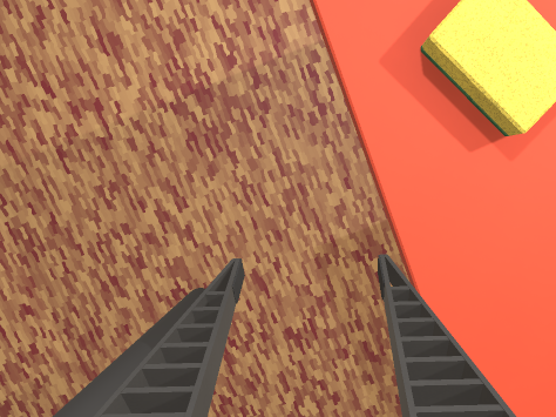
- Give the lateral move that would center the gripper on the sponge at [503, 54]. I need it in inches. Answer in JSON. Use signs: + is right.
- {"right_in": 5.3}
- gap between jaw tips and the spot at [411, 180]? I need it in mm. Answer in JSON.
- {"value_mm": 198}
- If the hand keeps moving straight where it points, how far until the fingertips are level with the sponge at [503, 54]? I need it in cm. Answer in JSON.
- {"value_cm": 18.6}
